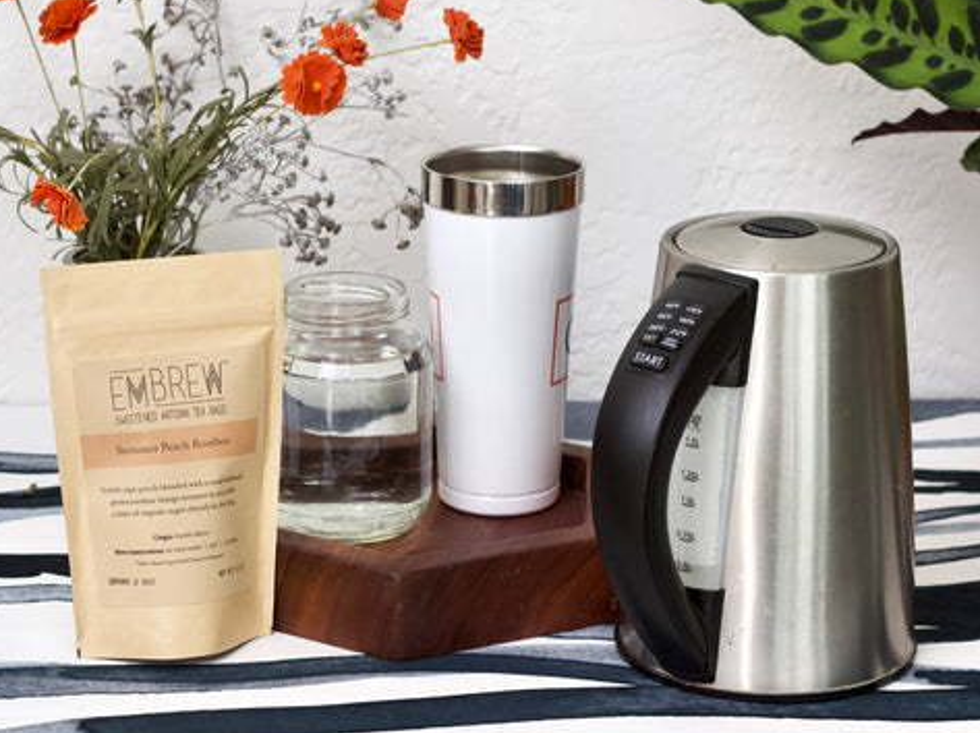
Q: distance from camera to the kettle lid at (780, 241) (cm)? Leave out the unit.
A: 110.6
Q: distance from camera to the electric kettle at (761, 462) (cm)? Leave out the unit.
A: 108.8
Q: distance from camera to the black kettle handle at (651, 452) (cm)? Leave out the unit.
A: 103.1
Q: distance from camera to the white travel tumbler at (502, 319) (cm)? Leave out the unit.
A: 119.0
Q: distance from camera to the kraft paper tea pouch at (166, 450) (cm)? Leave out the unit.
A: 114.7
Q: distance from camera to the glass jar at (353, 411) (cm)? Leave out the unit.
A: 120.5
